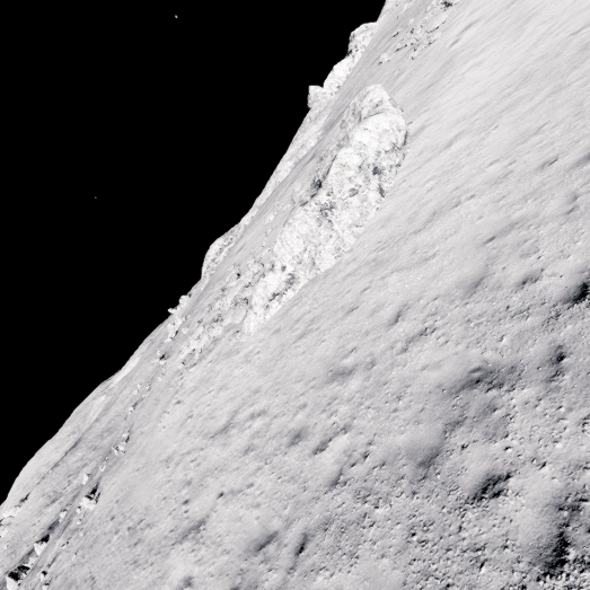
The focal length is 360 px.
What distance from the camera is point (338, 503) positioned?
717 centimetres

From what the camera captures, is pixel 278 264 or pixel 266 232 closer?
pixel 278 264

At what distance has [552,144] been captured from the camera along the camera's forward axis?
376 inches

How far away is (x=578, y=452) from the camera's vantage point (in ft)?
15.4

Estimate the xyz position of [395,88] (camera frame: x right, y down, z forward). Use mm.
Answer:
(5957, -12296, 20980)

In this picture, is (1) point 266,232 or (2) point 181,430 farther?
(1) point 266,232

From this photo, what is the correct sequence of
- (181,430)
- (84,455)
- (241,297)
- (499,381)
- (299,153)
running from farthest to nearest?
(84,455), (299,153), (241,297), (181,430), (499,381)

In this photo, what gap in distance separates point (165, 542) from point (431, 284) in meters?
10.9

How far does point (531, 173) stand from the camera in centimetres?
942

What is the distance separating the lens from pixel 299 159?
91.8 feet

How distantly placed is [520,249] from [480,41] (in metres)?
15.2

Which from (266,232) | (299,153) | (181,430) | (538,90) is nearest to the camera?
(538,90)

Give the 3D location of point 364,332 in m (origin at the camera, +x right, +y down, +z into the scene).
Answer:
(2.00, 1.05, 10.37)

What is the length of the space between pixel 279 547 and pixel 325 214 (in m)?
11.3

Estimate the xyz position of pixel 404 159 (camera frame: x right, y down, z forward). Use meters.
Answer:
(4.81, -5.98, 15.64)

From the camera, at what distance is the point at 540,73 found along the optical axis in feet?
40.2

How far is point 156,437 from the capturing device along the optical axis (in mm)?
17406

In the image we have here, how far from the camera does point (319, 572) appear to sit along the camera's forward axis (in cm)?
649

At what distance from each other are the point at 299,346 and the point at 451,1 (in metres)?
24.1

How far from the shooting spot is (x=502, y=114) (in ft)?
40.8

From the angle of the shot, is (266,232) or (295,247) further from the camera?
(266,232)

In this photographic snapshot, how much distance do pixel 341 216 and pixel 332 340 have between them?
18.8 feet

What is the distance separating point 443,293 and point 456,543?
531 centimetres
